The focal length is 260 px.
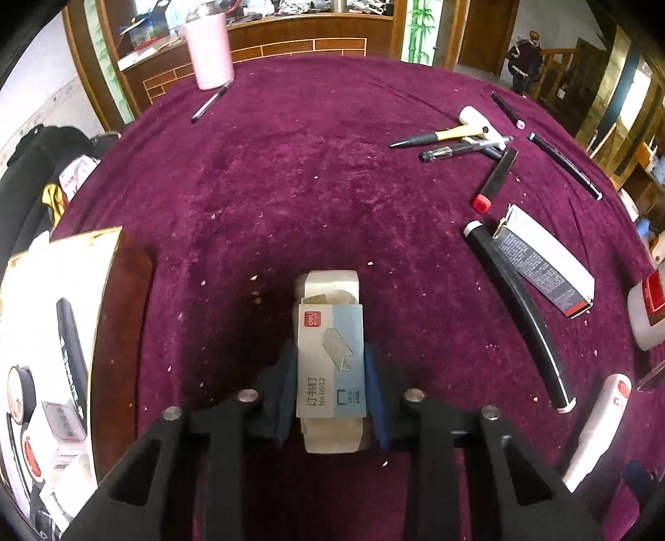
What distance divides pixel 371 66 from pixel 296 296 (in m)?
0.450

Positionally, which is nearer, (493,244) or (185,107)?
(493,244)

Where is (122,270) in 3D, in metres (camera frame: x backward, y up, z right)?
(-0.111, 0.006, -0.121)

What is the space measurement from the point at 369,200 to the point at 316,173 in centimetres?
4.9

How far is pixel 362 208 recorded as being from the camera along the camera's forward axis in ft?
0.562

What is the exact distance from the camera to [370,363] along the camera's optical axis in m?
0.099

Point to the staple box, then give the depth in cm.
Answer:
[331,358], 10.9 cm

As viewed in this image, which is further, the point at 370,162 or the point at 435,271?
the point at 370,162

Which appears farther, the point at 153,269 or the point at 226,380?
the point at 153,269

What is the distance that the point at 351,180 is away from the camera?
0.185 meters

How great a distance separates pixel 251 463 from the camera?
9.9 centimetres

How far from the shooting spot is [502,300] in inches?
5.45

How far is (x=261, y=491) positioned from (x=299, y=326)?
3.55 inches

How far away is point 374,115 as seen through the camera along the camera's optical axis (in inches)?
9.42

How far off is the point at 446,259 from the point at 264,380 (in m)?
0.129

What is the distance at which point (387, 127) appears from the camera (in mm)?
228

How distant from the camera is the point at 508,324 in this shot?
131 mm

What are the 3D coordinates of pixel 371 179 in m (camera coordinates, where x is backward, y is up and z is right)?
(-0.186, 0.077, 0.031)
